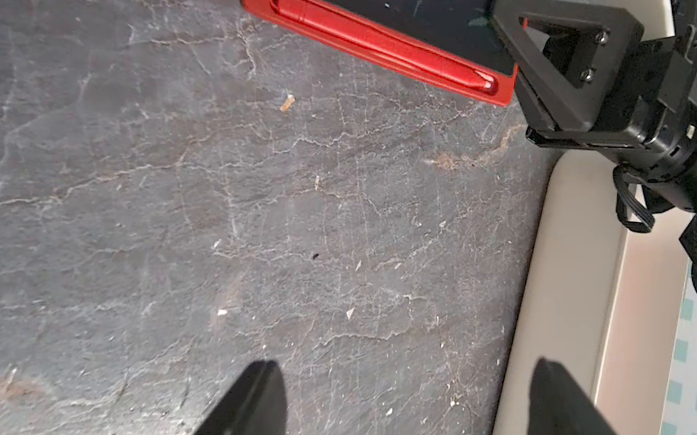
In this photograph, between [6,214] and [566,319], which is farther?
[566,319]

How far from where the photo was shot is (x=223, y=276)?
0.216 m

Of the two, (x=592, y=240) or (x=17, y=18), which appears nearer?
(x=17, y=18)

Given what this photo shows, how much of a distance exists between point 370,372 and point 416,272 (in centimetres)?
6.3

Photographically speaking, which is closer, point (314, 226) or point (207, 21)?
point (207, 21)

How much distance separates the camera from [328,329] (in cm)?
26.1

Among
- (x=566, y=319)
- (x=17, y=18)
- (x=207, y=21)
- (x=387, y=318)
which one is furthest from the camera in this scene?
(x=566, y=319)

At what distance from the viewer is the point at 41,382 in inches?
6.84

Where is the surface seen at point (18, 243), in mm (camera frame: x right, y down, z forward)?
(-103, 7, 165)

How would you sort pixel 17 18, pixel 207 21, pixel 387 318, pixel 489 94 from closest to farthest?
pixel 17 18
pixel 207 21
pixel 489 94
pixel 387 318

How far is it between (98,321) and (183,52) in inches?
3.86

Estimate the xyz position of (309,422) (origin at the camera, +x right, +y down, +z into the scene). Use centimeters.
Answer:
(-1.8, 9.6, 25.7)

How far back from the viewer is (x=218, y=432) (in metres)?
0.080

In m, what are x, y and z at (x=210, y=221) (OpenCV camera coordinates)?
(-0.056, 0.001, 0.209)

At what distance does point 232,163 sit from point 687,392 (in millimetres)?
765

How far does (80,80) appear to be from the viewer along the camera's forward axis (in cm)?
17.2

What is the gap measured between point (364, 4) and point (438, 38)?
4.3cm

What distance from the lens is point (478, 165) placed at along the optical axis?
1.154 feet

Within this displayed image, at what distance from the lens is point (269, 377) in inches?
3.76

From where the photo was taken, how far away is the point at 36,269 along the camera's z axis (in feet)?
0.557

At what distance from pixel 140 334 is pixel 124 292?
17 millimetres

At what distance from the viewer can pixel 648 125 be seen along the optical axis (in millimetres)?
252

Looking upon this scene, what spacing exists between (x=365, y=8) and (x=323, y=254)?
0.115 metres
